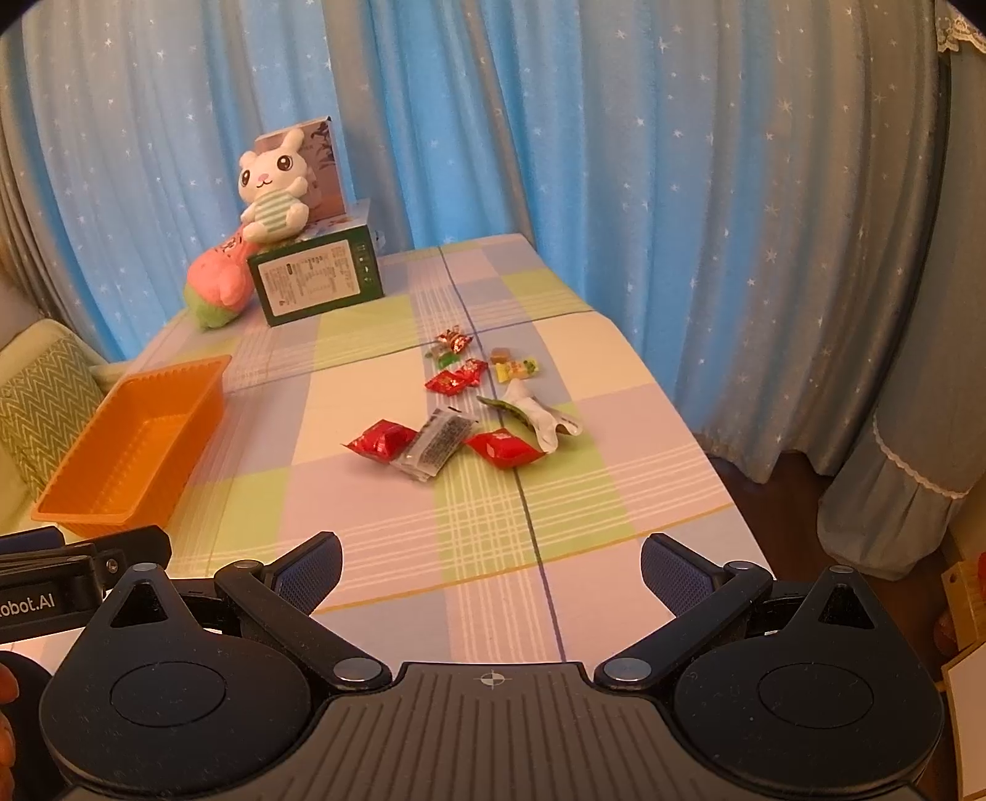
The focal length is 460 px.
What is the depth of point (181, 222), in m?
0.92
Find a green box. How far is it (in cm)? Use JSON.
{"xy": [313, 273], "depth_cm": 65.9}
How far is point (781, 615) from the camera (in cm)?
7.2
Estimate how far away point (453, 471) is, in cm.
41.0
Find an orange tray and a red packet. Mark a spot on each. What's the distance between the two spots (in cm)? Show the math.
Orange tray: pixel (124, 474), depth ≈ 45.3 cm
Red packet: pixel (381, 443), depth ≈ 40.2 cm
Difference in the image plane ≈ 37.7 cm
Depth difference = 45.3 − 40.2 = 5.1 cm
Straight-line distance = √(difference in the image plane² + depth difference²) = √(37.7² + 5.1²) = 38.0 cm
